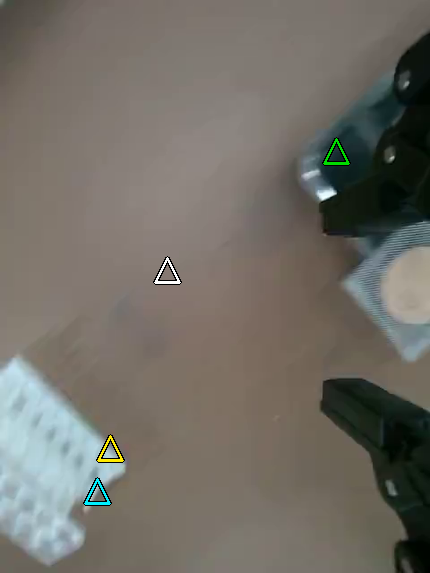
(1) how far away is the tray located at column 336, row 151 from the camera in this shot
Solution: 34.6 centimetres.
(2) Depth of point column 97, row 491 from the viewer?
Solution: 52.6 centimetres.
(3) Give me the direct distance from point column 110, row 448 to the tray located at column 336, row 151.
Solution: 48.4 centimetres.
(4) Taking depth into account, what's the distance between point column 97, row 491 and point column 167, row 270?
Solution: 37.7 centimetres.
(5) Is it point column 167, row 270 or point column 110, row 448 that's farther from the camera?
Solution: Point column 110, row 448.
